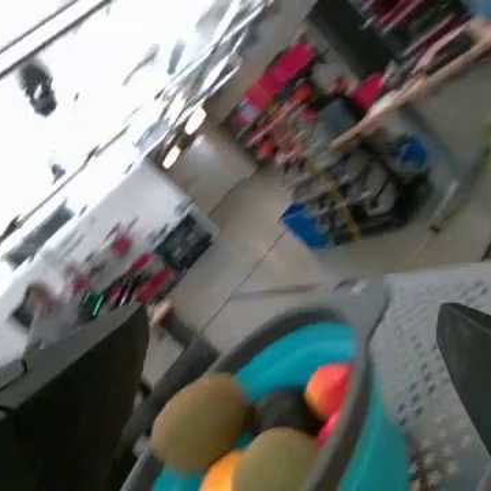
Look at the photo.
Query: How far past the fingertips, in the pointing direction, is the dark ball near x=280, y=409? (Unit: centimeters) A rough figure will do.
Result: 13
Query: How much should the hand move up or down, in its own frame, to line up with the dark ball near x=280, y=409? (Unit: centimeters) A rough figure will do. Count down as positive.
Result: 14
